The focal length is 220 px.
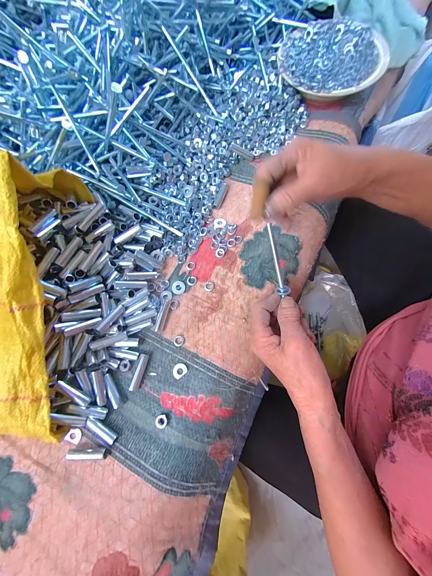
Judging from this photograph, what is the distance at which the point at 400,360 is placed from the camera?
10.76 inches

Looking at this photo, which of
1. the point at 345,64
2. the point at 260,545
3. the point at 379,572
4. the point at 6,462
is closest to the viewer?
the point at 379,572

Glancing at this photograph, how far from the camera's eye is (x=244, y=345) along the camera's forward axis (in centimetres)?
29.0

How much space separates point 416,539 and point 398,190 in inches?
12.07

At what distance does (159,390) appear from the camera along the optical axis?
0.274 metres

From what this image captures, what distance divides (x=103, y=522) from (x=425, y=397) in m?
0.342

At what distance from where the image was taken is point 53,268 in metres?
0.284

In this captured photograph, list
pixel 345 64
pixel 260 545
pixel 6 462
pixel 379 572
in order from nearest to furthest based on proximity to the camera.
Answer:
1. pixel 379 572
2. pixel 6 462
3. pixel 345 64
4. pixel 260 545

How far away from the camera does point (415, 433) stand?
18.7 centimetres

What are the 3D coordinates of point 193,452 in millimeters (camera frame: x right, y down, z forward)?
(-26, 186, 254)

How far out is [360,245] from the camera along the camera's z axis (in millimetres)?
469

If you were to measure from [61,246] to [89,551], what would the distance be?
0.327 m

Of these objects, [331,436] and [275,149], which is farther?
[275,149]

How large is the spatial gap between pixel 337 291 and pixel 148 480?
55.1cm

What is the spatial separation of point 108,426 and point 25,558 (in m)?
0.142

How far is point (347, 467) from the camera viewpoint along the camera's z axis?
0.208 meters

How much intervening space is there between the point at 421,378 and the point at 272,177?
0.255 metres

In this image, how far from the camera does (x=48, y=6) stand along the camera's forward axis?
0.454 meters

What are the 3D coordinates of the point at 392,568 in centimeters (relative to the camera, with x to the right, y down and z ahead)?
(14.6, 23.2, 18.5)

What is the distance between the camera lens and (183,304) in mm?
311

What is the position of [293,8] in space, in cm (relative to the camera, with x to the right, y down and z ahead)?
(14.1, -51.0, 40.9)

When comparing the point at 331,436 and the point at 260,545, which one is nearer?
the point at 331,436

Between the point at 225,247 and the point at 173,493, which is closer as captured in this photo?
the point at 173,493
